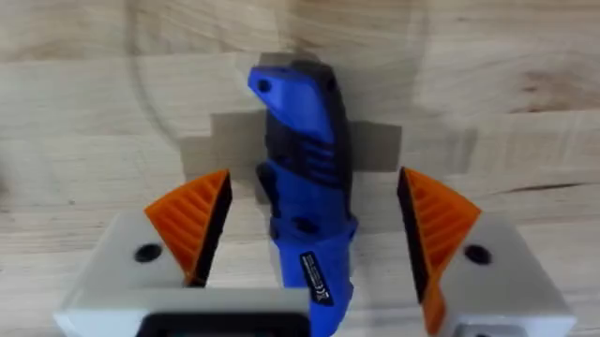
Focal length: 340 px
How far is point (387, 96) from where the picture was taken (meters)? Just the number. 0.204
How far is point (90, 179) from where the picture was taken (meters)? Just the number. 0.221
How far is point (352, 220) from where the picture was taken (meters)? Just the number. 0.211
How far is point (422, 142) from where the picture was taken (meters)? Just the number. 0.220
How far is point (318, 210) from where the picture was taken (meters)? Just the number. 0.190
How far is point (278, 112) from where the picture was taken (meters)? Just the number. 0.164
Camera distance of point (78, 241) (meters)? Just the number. 0.246
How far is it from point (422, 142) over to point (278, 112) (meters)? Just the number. 0.105
